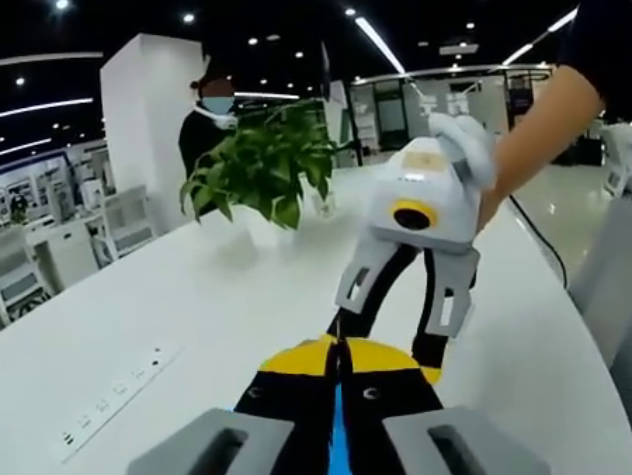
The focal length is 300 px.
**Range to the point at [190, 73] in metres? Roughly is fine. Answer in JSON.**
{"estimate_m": 3.0}

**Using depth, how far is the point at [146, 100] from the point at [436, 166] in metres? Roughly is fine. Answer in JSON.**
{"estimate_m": 3.3}

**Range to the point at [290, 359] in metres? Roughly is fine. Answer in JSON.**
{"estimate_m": 0.1}

